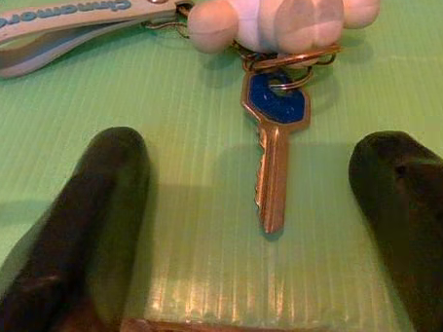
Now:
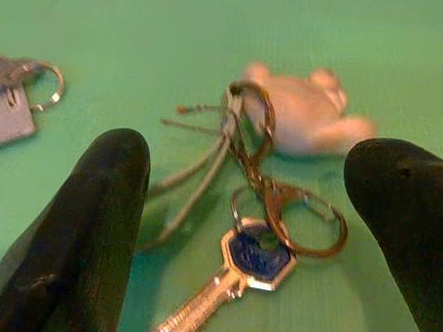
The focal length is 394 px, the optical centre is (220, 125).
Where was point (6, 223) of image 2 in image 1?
out of view
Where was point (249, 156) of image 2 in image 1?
moved
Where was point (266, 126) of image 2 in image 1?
moved
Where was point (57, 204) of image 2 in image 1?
on the gripper
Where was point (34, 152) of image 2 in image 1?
out of view
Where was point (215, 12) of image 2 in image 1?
out of view
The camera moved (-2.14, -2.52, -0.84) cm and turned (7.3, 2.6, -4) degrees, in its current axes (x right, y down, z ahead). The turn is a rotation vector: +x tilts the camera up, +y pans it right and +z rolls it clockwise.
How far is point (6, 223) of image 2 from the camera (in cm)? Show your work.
Same point in image 1: out of view, so can't triangulate
Depth ≈ 11.6 cm
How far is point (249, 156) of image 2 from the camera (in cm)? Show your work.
Same point in image 1: it moved, so can't triangulate
Depth ≈ 12.8 cm
